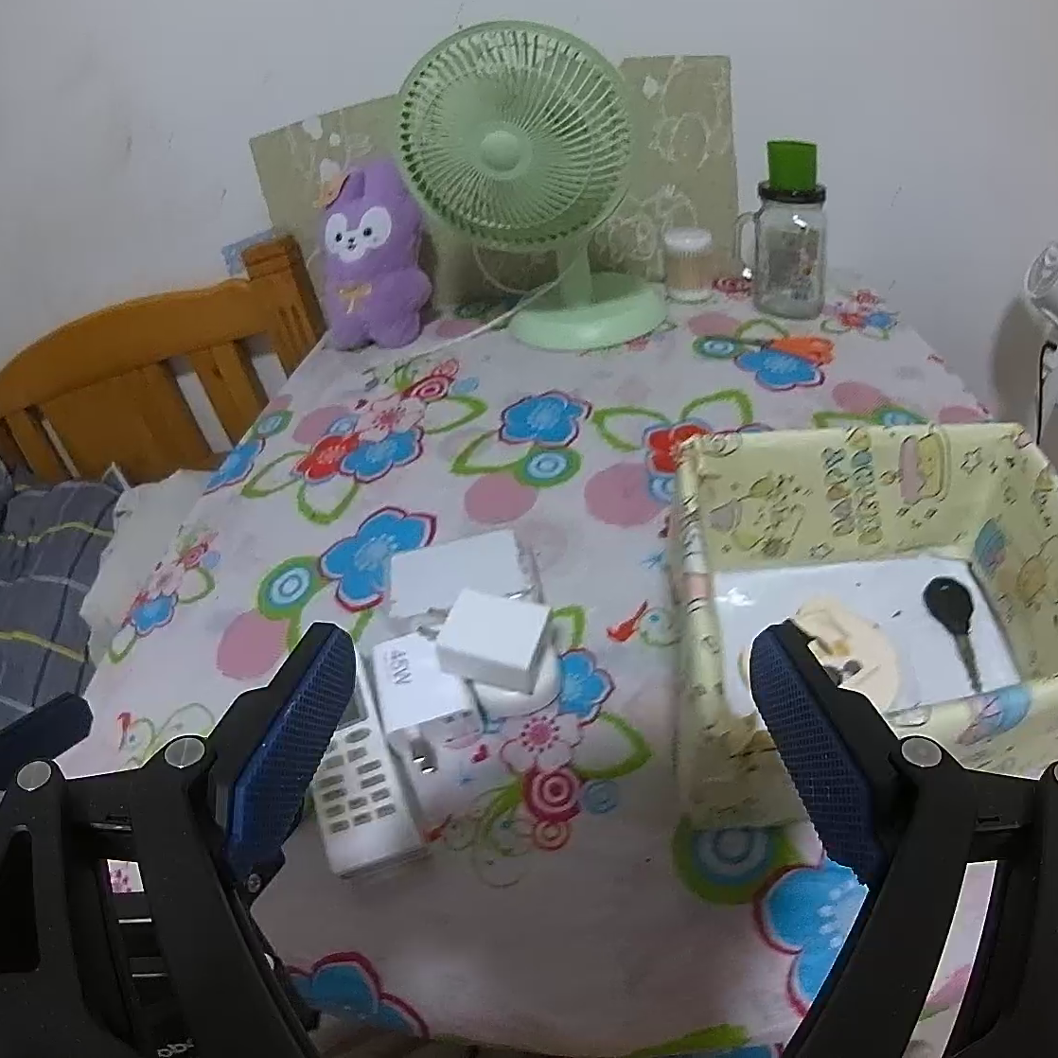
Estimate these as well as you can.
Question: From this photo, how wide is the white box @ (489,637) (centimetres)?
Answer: 4.7 centimetres

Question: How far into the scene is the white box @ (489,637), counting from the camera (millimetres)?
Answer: 261 millimetres

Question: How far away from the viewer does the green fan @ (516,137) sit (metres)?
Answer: 0.411 metres

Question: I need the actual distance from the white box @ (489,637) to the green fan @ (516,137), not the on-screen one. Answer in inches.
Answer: 14.8 inches

